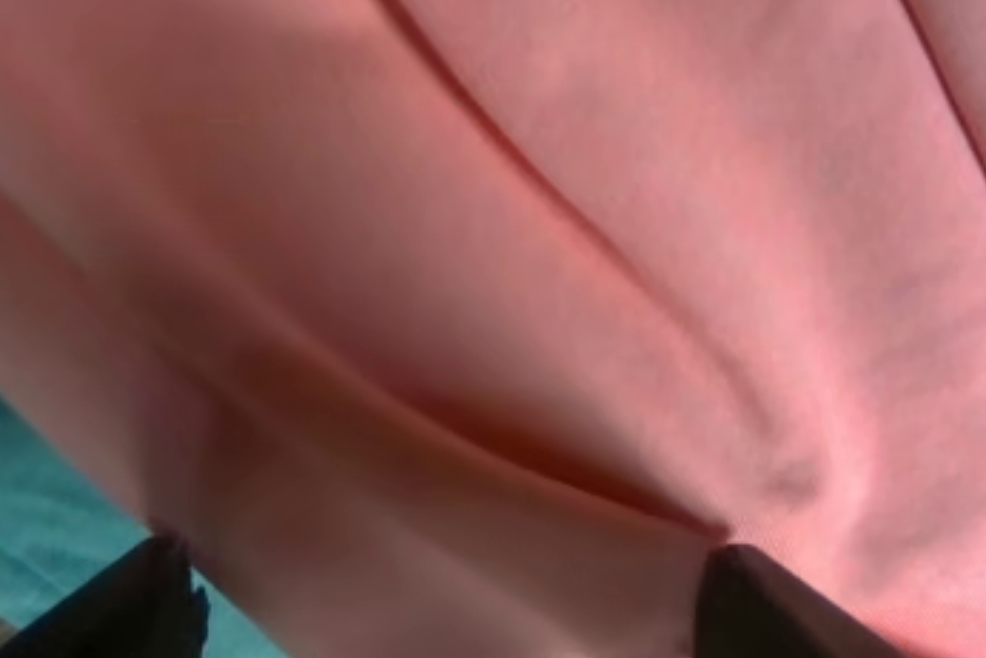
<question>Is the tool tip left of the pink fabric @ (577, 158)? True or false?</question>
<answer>true</answer>
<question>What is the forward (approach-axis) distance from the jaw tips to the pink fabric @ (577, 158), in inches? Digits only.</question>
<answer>1.6</answer>
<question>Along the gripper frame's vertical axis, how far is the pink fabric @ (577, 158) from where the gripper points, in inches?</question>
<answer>1.3 up</answer>
